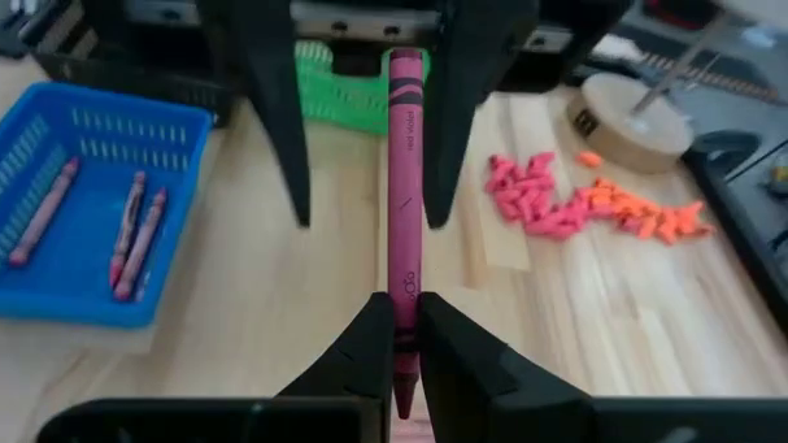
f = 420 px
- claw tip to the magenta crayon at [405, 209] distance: 27 millimetres
